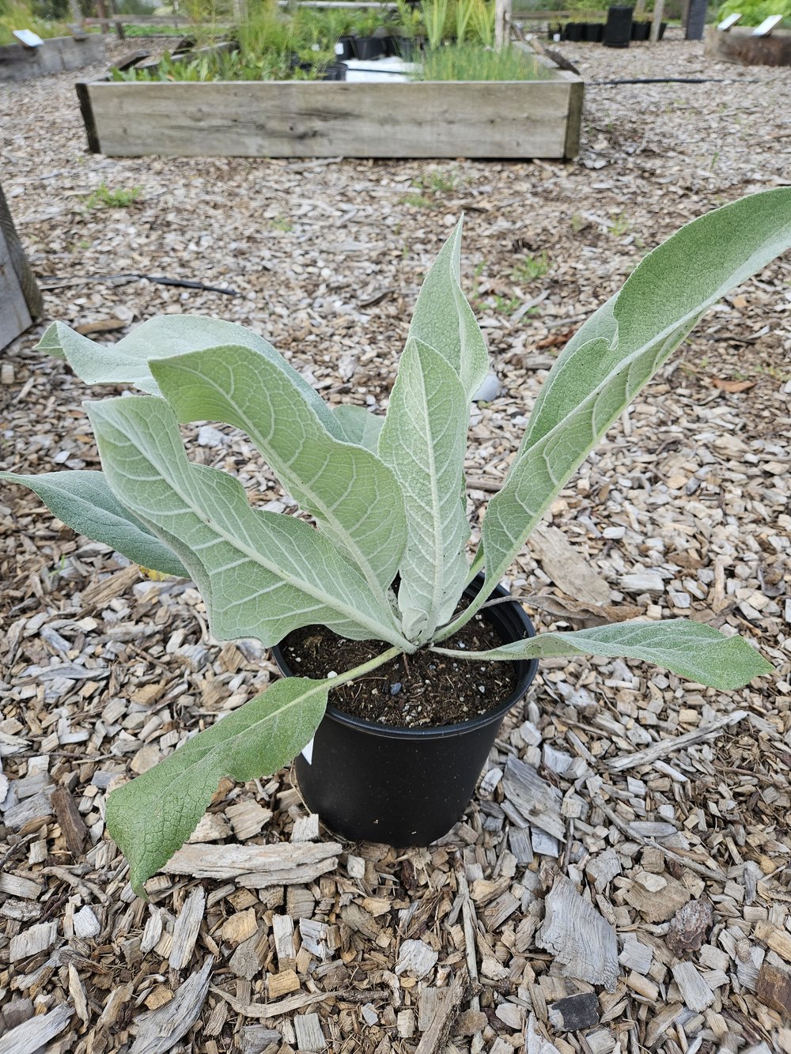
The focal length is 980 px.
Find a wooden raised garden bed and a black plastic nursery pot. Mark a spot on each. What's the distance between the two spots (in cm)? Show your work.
Wooden raised garden bed: at (334, 118), depth ~ 212.8 cm
Black plastic nursery pot: at (405, 759), depth ~ 66.7 cm
Gap across the image ~ 105.2 cm
Depth gap = 212.8 - 66.7 = 146.1 cm
Distance = sqrt(gap across the image**2 + depth gap**2) = sqrt(105.2**2 + 146.1**2) = 180.0 cm
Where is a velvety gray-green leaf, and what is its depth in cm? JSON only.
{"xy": [648, 647], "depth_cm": 59.5}
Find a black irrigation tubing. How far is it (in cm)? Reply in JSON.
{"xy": [134, 275], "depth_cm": 159.0}
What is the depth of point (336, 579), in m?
0.594
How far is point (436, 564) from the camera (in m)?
0.621
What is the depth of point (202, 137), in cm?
217.8
